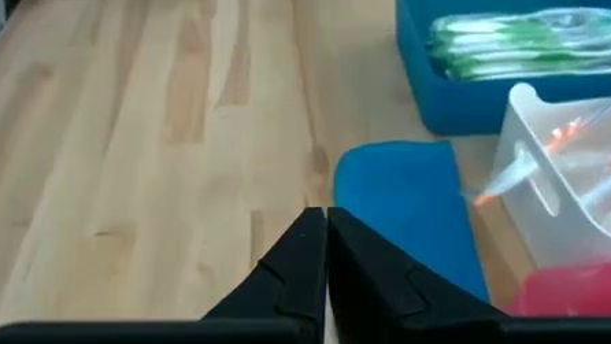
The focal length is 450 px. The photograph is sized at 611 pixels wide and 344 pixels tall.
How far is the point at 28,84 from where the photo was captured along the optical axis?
468mm

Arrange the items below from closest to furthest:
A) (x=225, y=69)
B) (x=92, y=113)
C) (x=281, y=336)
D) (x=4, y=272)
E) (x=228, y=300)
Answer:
1. (x=281, y=336)
2. (x=228, y=300)
3. (x=4, y=272)
4. (x=92, y=113)
5. (x=225, y=69)

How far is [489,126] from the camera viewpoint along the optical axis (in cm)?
38.8

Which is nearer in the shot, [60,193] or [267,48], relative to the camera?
[60,193]

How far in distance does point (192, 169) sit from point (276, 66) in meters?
0.157

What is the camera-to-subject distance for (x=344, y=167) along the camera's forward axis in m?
0.379

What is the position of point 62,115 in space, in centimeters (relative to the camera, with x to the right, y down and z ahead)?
(-24.1, -5.6, 43.3)

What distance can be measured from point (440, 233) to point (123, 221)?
0.799 feet

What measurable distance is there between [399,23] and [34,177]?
38.1 cm

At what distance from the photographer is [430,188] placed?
14.24 inches

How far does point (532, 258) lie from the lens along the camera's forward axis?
32.1 cm

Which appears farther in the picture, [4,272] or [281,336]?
[4,272]

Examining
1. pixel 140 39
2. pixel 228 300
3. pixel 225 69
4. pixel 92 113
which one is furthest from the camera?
pixel 140 39

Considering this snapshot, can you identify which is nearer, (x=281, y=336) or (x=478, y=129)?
(x=281, y=336)

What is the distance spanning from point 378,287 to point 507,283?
279 mm

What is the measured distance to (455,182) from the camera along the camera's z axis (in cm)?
36.4

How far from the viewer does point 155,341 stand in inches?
1.40

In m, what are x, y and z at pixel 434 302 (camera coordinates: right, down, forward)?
(0.018, 0.018, 0.064)

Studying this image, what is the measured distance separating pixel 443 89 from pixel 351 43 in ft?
0.564

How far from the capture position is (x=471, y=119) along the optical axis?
382 millimetres

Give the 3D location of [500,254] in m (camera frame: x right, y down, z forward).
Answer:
(0.139, 0.058, 0.324)

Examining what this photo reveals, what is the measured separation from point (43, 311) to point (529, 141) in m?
0.347

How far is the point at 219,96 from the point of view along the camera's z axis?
44.5cm
